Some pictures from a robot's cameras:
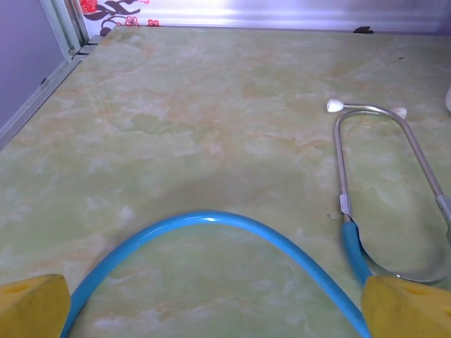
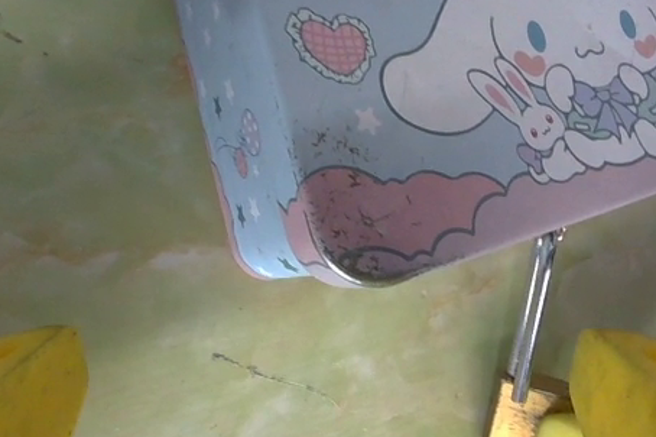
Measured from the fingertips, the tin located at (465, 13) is 7.9 centimetres away.
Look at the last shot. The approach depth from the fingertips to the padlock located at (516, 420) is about 5.0 centimetres.
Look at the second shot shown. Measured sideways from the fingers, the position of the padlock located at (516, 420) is 6.2 centimetres right.
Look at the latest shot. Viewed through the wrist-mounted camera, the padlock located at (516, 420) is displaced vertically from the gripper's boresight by 9.8 centimetres down.
